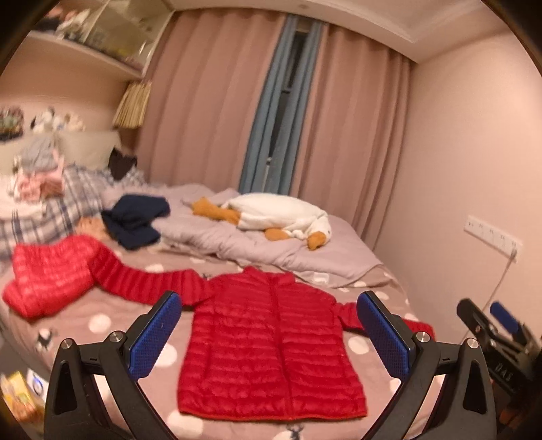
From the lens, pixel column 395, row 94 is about 1.29 metres away.
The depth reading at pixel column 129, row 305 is 0.46 metres.
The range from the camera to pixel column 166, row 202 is 0.99 metres.
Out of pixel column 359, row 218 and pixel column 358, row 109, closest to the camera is pixel column 358, row 109.
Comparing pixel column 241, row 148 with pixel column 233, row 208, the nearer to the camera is pixel column 233, row 208.
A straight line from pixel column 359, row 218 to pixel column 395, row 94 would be 1.20 metres long.
